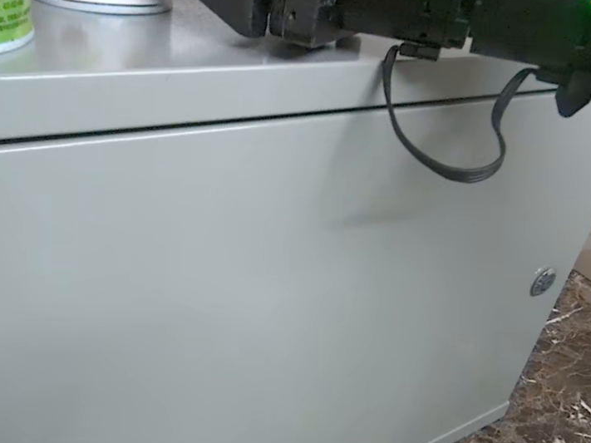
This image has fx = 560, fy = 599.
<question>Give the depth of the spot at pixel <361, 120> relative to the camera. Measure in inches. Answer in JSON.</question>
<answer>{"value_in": 10.8}</answer>
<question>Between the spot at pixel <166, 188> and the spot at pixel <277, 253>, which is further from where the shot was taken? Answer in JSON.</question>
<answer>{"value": "spot at pixel <277, 253>"}</answer>
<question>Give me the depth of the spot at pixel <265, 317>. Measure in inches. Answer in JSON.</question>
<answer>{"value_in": 11.8}</answer>
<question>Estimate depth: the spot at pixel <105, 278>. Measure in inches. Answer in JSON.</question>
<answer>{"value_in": 9.0}</answer>
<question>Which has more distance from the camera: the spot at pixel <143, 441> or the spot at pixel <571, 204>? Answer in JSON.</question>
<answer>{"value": "spot at pixel <571, 204>"}</answer>
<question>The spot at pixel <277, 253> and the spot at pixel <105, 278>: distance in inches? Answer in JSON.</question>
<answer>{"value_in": 3.5}</answer>
